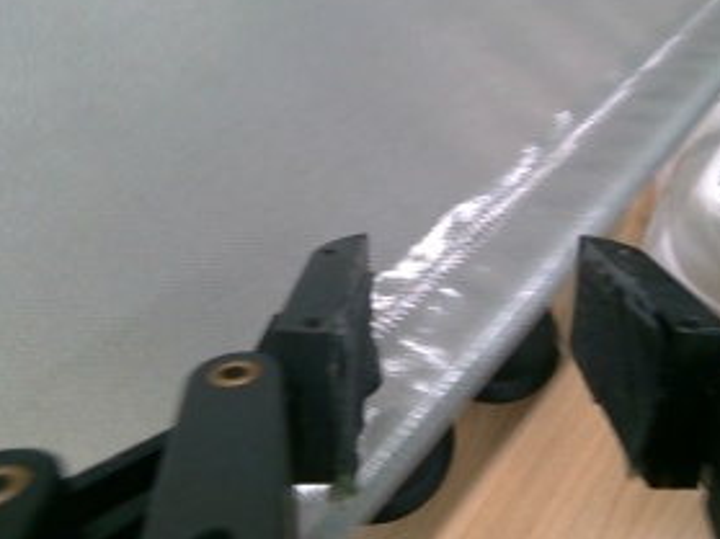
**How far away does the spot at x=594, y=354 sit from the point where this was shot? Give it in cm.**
9.6 centimetres

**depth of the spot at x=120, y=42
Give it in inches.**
6.4 inches

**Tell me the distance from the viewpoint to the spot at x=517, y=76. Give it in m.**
0.177 metres

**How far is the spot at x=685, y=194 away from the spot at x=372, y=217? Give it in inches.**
10.7 inches

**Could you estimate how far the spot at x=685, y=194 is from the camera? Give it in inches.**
13.0 inches

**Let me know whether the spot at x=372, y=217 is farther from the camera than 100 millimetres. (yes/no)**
yes

